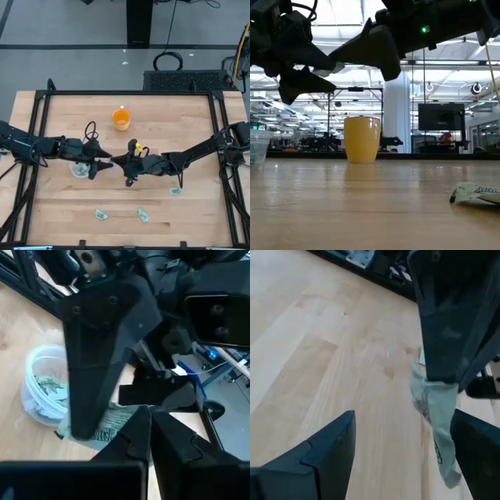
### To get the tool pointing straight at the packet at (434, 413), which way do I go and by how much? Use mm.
12 millimeters right and 11 millimeters up to line up with the packet at (434, 413).

